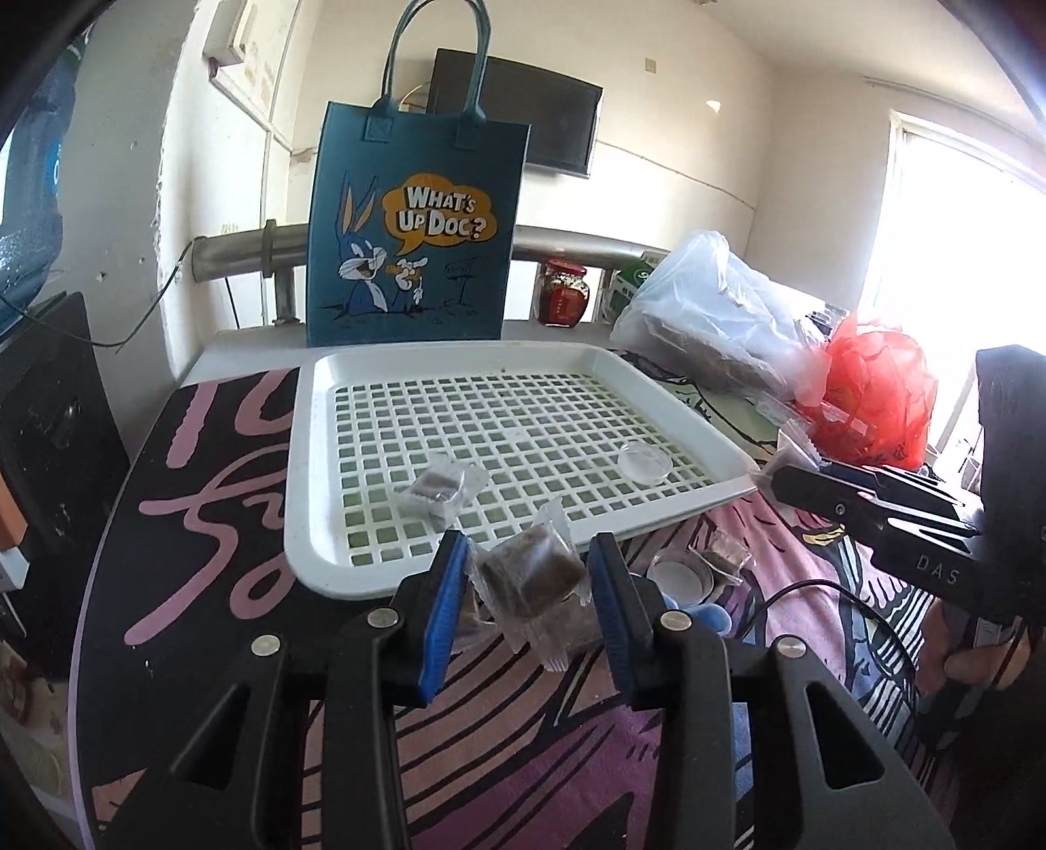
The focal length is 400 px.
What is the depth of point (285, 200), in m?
1.06
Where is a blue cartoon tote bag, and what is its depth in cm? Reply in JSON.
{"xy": [412, 220], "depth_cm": 41.1}
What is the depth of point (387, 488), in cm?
22.9
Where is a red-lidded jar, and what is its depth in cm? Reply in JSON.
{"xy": [564, 290], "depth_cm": 57.6}
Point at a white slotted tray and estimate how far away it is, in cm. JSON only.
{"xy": [546, 414], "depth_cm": 33.8}
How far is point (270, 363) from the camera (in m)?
0.37
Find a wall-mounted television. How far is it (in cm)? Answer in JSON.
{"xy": [561, 107], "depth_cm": 123.8}
